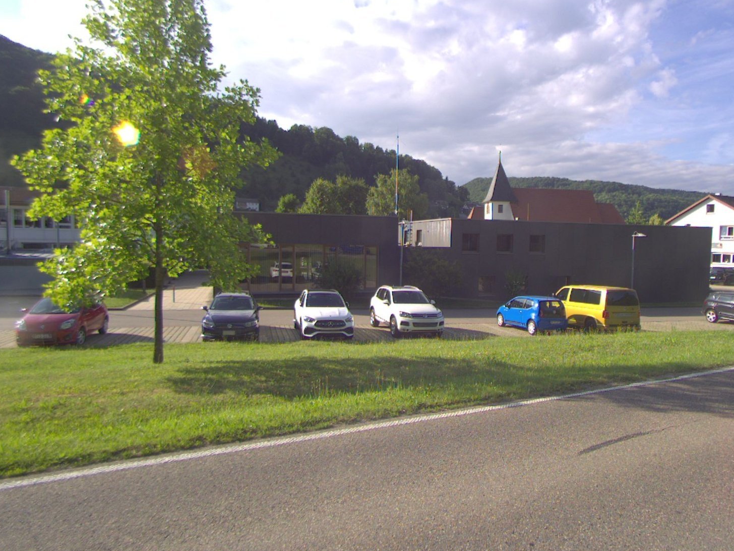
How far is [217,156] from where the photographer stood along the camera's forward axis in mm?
11151

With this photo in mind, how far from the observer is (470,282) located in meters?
32.7

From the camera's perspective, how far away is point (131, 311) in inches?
935

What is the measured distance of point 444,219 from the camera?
33.0 metres

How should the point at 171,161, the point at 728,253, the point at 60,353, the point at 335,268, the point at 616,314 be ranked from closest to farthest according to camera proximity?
the point at 171,161 < the point at 60,353 < the point at 616,314 < the point at 335,268 < the point at 728,253

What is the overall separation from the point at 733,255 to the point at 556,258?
39.3 m

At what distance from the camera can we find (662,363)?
7.47 metres

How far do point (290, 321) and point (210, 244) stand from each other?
12847 millimetres

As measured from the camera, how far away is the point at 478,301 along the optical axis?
99.1 ft

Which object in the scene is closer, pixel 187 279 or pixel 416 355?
pixel 416 355

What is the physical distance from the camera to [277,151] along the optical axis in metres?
10.2

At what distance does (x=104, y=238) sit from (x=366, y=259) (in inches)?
883

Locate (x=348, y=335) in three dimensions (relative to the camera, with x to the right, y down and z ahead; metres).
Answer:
(-0.64, 2.06, 17.80)

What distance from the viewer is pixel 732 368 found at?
7.23 meters

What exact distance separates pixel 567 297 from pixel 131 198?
1818cm

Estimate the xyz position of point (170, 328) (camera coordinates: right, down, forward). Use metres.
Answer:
(-7.19, 1.87, 18.86)

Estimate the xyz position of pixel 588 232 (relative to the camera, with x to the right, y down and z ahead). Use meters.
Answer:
(15.92, -2.96, 34.62)

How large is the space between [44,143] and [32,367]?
4.27 meters

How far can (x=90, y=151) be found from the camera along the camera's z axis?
873 centimetres

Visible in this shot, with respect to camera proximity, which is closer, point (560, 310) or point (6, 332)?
point (6, 332)

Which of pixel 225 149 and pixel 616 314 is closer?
pixel 225 149

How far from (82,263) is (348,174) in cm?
7169

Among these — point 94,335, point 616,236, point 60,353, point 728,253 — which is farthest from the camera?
point 728,253
